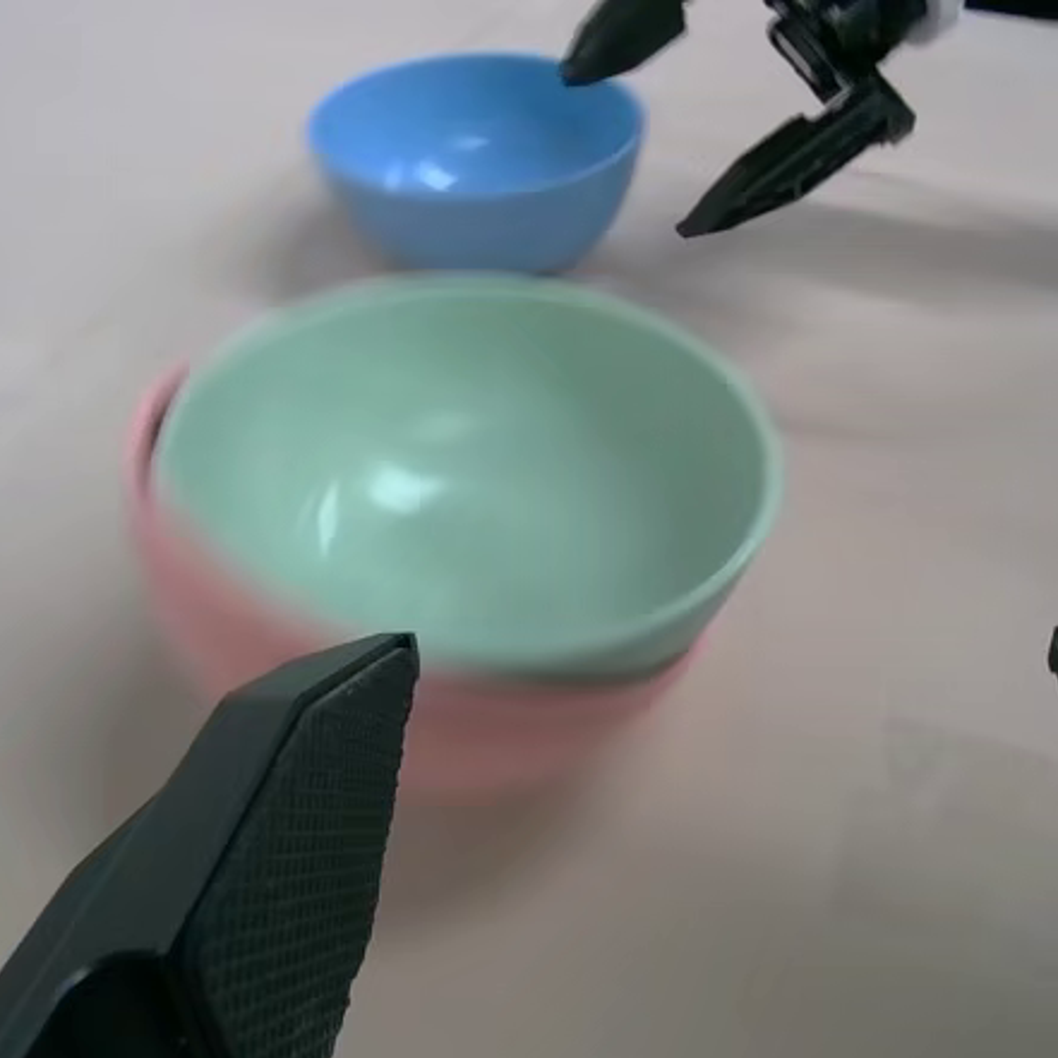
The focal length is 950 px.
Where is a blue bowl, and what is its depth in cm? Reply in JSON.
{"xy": [466, 161], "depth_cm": 41.8}
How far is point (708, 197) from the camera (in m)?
0.34
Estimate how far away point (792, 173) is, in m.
0.33
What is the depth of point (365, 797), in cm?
8.5
